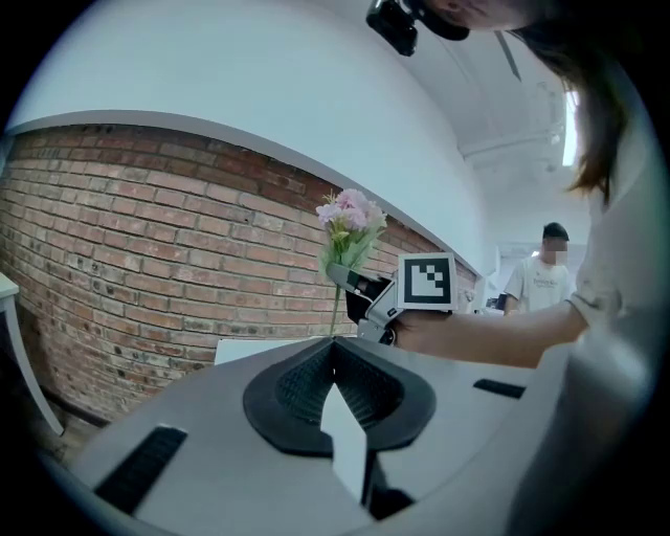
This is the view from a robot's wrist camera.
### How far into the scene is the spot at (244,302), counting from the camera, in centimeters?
51.7 cm

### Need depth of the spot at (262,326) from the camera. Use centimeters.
55.5 cm

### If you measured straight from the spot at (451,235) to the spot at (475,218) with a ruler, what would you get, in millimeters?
1229 mm

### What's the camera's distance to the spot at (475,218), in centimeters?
172.7 cm

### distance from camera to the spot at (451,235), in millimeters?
1133 mm

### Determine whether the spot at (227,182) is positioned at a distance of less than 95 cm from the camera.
Yes

